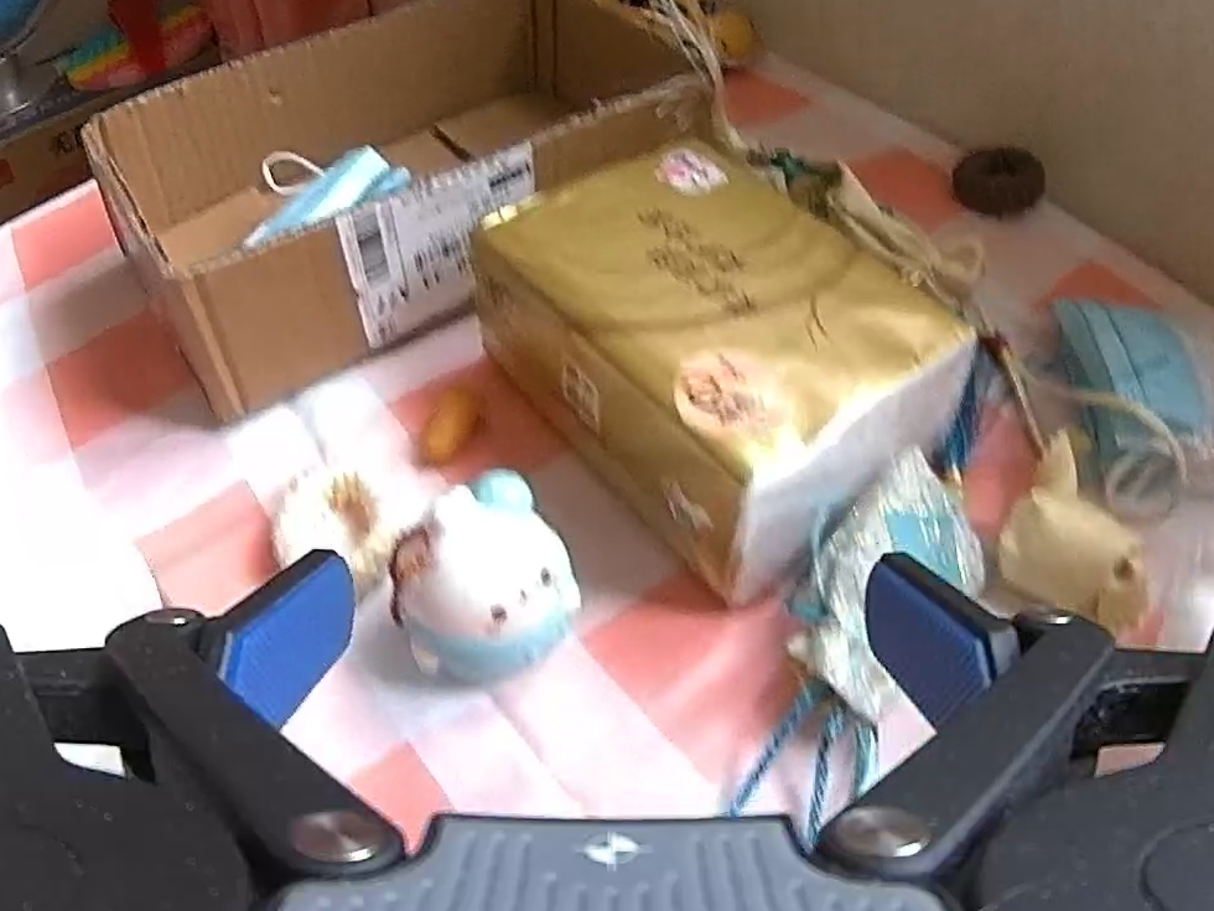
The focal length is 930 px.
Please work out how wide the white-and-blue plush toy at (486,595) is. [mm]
About 46 mm.

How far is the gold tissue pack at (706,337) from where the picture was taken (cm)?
About 24.9 cm.

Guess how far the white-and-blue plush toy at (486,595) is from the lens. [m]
About 0.215 m.

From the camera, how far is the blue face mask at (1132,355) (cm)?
About 27.7 cm.

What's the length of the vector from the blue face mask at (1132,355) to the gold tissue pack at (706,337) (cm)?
About 15.3 cm.

